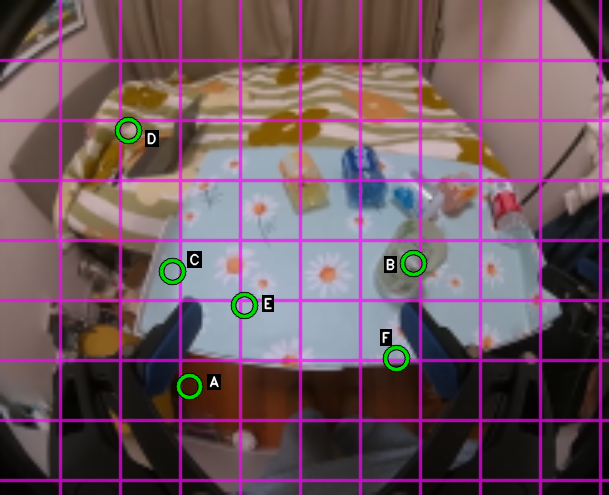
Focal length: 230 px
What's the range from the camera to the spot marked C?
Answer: 31.1 cm
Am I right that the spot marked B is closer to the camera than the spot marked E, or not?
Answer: Yes
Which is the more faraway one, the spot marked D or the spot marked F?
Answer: The spot marked D
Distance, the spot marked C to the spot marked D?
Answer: 92.9 cm
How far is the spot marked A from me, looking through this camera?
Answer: 82.1 cm
